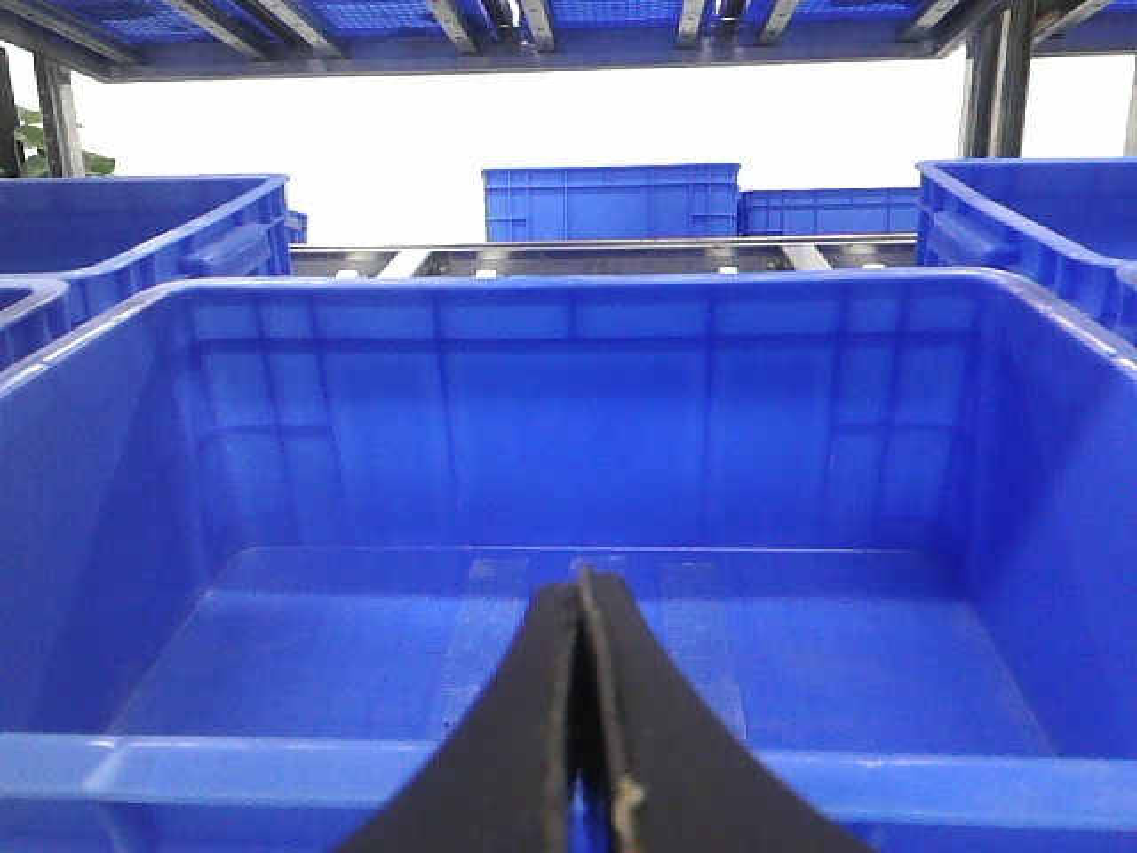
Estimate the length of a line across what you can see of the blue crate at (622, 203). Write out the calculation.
Actual size ≈ 38.6 cm
Opposite edges: (486, 205), (736, 199)
Size in the image = √((736 − 486)² + (205 − 199)²) = 250 px
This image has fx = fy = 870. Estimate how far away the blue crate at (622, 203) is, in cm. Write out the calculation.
Distance = focal length × actual size ÷ size in the image = 870 × 38.6 ÷ 250 = 134.3 cm
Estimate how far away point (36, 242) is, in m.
0.76
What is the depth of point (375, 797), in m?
0.16
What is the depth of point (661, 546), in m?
0.48
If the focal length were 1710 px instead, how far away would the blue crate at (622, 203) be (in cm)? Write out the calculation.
Distance = focal length × actual size ÷ size in the image = 1710 × 38.6 ÷ 250 = 264.0 cm
